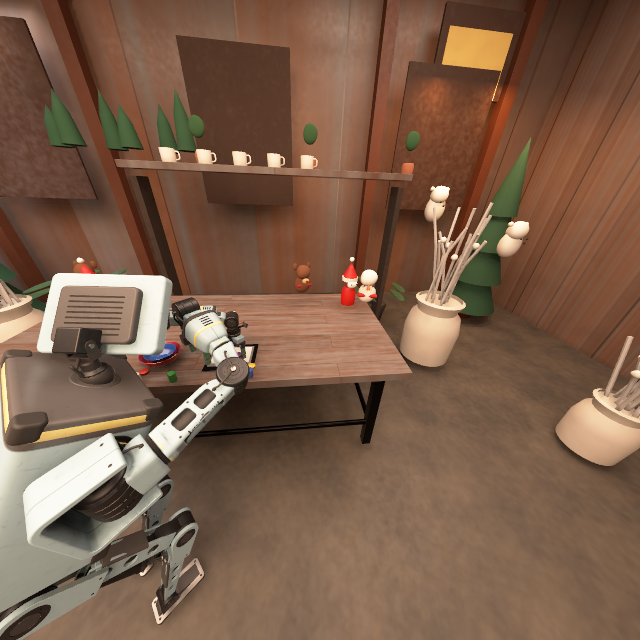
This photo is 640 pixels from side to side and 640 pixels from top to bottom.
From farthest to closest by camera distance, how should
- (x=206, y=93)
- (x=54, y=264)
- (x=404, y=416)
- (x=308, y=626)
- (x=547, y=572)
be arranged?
(x=54, y=264) → (x=206, y=93) → (x=404, y=416) → (x=547, y=572) → (x=308, y=626)

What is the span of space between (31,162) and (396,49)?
4349mm

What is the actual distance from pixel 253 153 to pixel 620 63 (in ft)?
13.234

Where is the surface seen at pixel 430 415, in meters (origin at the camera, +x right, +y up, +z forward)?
(0.928, -0.802, 1.882)

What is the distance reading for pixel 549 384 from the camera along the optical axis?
2.245 metres

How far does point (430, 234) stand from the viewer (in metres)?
3.720

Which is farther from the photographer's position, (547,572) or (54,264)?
(54,264)

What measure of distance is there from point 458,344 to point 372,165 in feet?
8.364

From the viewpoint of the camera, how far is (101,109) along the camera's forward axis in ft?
6.075

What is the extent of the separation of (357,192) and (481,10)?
6.562ft

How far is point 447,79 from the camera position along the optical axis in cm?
255.1

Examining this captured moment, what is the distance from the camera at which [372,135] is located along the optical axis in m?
2.770

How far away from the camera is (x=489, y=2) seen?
2.487 m

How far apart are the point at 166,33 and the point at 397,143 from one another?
8.977 ft

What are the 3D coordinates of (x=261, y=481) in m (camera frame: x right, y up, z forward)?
(-0.370, -1.021, 1.417)

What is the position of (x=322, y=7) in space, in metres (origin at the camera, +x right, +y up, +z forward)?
(0.026, 3.313, 2.376)

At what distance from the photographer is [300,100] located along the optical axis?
2.722 m

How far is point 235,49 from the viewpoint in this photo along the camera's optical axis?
7.421 feet

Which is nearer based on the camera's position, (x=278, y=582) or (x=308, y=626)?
(x=308, y=626)

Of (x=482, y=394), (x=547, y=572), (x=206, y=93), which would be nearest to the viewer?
(x=547, y=572)

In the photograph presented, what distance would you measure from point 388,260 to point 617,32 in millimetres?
3423

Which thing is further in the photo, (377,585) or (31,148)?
(31,148)

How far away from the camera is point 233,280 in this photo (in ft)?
12.300
